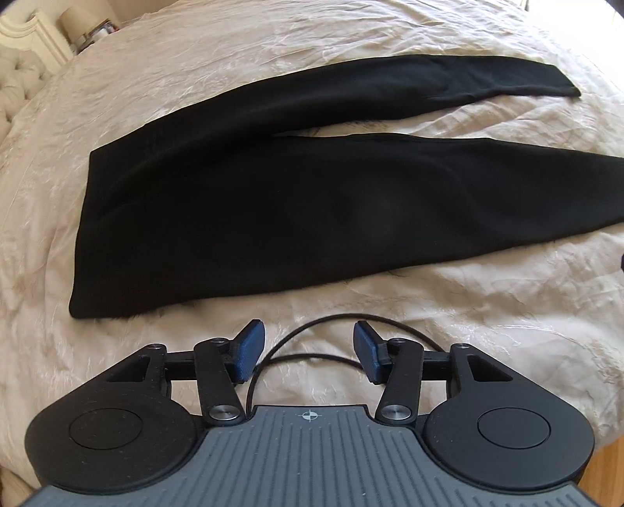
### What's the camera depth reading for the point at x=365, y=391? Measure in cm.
18.9

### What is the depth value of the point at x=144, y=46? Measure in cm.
59.7

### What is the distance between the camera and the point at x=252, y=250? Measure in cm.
25.6

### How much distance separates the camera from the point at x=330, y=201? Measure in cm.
26.1

